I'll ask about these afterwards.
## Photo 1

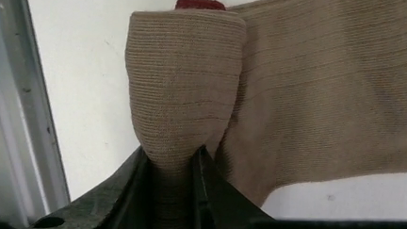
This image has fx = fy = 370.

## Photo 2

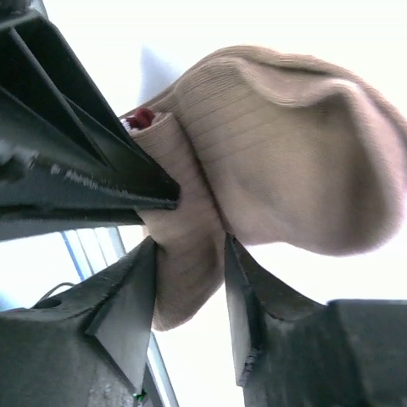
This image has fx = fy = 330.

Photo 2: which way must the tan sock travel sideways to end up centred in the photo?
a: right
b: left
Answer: b
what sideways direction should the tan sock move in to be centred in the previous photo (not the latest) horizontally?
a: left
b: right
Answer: a
